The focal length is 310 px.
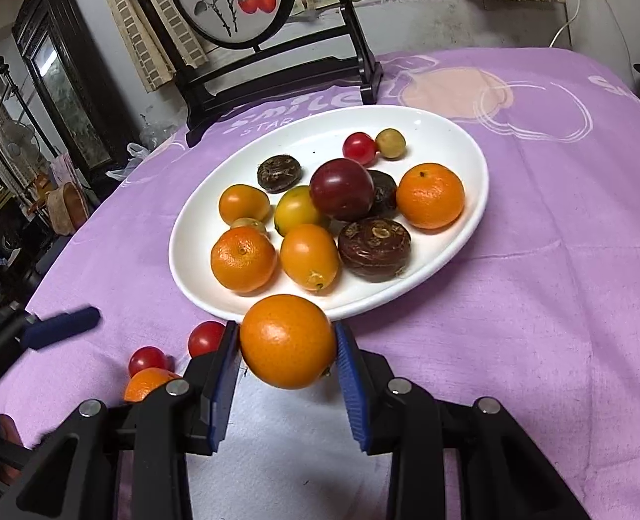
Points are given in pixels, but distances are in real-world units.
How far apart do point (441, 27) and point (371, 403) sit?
3.620 ft

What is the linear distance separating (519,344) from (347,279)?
10.9 cm

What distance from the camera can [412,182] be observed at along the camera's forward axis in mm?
177

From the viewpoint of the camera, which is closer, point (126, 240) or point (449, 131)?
point (449, 131)

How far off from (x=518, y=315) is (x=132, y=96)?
177.6cm

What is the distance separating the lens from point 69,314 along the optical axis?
0.138 m

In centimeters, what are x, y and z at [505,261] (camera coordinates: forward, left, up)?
(16.3, -11.5, -0.2)

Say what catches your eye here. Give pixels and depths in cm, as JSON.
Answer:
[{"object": "white oval plate", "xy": [453, 136], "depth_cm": 21.7}]

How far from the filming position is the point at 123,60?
1.047 m

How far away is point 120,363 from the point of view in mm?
202

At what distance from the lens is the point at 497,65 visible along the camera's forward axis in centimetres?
32.6

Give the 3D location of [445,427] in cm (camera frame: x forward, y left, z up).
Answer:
(7.1, -3.6, -4.6)

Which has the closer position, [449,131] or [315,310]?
[315,310]

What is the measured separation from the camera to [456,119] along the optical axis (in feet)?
0.923

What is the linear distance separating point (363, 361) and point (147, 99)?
1670 millimetres

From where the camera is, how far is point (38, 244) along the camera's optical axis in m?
2.701

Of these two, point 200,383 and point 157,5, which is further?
point 157,5

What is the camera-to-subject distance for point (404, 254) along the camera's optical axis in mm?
165
